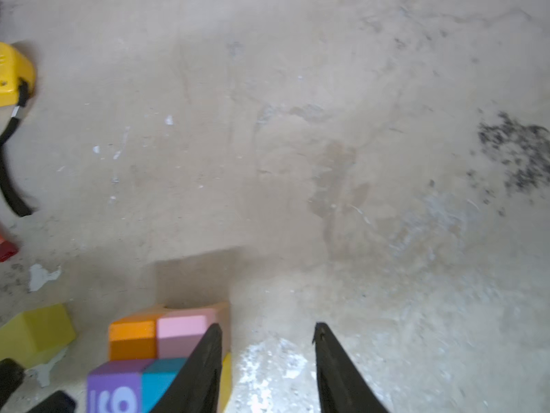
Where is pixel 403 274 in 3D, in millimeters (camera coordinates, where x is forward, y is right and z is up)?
(166, 89, -45)

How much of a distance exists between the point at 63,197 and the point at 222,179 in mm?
146

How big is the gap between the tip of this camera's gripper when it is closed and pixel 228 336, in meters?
0.082

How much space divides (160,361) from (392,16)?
0.294 metres

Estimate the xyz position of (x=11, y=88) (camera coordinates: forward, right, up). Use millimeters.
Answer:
(204, -242, 101)

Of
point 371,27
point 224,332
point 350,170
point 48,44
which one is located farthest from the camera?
point 48,44

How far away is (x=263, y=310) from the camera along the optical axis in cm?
16.9

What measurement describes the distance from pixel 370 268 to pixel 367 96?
0.128m

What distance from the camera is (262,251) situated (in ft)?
0.580

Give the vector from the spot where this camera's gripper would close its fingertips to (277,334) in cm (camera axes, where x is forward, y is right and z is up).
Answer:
(7.2, 0.6, -3.5)

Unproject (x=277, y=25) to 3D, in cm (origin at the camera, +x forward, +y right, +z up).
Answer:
(21.1, 0.2, 15.4)

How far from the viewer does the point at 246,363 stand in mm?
164

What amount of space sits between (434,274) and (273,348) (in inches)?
4.80

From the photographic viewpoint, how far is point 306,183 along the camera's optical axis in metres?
0.183

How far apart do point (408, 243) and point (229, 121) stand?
166mm

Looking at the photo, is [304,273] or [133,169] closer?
[304,273]

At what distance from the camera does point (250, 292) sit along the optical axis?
0.565ft

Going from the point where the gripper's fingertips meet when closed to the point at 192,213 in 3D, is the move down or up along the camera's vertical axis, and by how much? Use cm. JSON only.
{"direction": "up", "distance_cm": 4.5}

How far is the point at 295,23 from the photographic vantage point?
21.0cm

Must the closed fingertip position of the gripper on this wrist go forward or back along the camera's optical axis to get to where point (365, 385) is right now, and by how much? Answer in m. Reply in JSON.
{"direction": "back", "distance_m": 0.029}

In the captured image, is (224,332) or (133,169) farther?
(133,169)

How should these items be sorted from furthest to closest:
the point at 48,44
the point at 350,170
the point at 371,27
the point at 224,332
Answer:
the point at 48,44, the point at 371,27, the point at 350,170, the point at 224,332

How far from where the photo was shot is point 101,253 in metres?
0.188

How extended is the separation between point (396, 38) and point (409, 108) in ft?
0.201

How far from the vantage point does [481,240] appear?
166mm

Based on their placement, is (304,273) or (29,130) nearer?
(304,273)

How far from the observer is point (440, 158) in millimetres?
178
